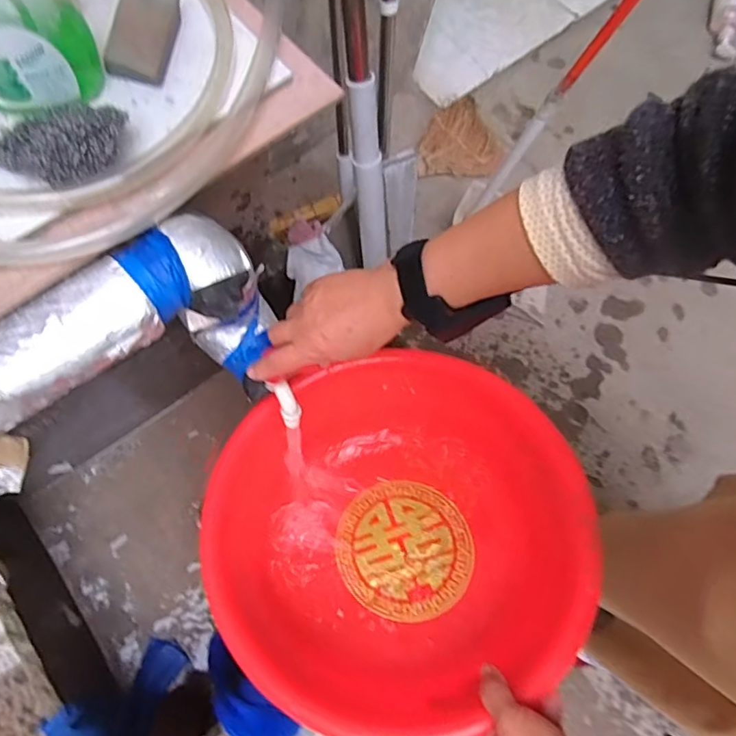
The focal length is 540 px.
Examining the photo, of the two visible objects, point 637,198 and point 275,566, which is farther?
point 275,566

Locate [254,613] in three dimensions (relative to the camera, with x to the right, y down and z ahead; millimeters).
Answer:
(-123, 255, 558)

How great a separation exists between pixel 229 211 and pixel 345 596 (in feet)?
1.51

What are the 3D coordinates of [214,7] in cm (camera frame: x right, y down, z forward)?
(-13.7, -31.7, 45.1)

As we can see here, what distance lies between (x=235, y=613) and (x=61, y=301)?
13.73 inches

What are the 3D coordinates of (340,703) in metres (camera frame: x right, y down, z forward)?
(-0.028, 0.285, 0.470)

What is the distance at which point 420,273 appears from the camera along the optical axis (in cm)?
40.9

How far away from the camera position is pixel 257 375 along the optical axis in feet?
1.57

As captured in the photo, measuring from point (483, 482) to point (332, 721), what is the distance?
0.31 meters

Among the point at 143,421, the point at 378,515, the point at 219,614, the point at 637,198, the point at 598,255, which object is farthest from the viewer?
the point at 143,421

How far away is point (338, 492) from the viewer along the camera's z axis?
0.68 meters

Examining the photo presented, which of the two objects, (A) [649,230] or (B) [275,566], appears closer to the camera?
(A) [649,230]

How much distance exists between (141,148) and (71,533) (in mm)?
601

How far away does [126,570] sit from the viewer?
2.478ft

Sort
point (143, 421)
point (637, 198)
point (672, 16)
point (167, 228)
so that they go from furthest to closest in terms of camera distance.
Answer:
point (672, 16)
point (143, 421)
point (167, 228)
point (637, 198)

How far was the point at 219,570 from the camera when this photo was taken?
22.28 inches

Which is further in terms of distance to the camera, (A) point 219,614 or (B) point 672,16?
(B) point 672,16

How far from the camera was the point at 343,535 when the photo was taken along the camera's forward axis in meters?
0.65

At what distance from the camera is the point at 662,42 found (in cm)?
158.1

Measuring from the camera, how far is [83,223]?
0.39 meters

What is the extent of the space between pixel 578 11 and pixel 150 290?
1.59 metres

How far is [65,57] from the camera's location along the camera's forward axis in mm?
371

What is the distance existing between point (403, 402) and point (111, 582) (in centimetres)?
50.0
